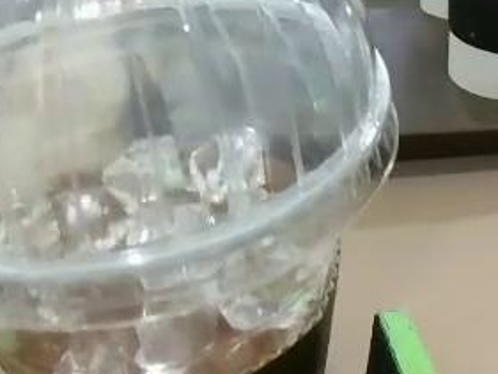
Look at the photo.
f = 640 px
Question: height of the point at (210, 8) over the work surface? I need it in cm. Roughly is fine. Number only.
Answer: 17

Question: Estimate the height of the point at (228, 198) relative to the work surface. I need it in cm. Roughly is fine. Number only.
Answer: 15

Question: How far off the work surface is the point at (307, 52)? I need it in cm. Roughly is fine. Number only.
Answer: 16

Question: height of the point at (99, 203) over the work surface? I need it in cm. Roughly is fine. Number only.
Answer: 15

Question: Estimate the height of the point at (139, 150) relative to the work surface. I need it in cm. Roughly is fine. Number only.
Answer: 15

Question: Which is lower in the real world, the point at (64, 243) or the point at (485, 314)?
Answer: point at (485, 314)

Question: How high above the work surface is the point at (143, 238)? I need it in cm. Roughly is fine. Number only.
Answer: 15

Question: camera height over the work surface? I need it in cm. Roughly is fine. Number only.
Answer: 20

